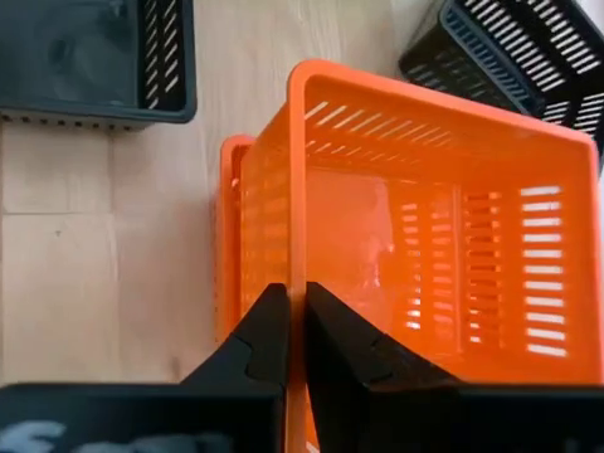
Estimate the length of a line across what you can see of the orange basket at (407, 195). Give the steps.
Real size ≈ 15.5 cm
Opposite edges: (219, 191), (598, 254)
Size in pixels = √((598 - 219)² + (254 - 191)²) = 384 px
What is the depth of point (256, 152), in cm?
13.1
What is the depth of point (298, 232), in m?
0.094
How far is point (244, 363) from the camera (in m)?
0.064
